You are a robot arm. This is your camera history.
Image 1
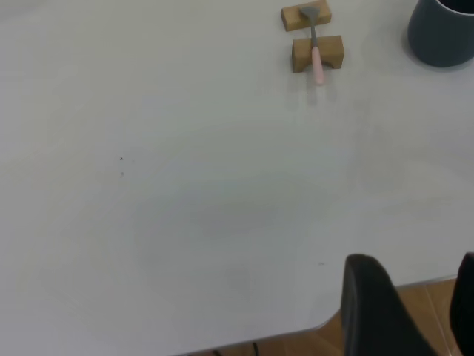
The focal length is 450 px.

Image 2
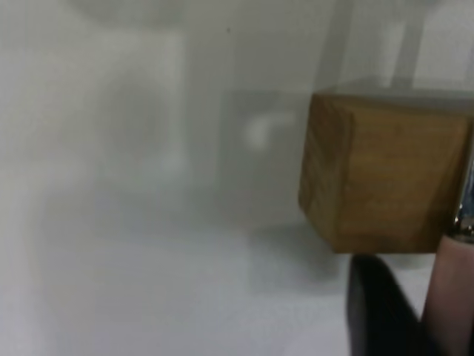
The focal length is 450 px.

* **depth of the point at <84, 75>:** 10.9 cm.
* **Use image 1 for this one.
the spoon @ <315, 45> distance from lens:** 56.0 cm.
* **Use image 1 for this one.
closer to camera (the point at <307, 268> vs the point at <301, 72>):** The point at <307, 268>.
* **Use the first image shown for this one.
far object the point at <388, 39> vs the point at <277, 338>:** The point at <388, 39>.
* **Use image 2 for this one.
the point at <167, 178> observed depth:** 12.2 cm.
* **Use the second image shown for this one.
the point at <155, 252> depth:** 13.0 cm.
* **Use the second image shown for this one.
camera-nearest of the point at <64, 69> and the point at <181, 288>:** The point at <64, 69>.
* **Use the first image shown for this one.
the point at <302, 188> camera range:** 51.1 cm.
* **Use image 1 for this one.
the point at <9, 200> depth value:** 53.0 cm.
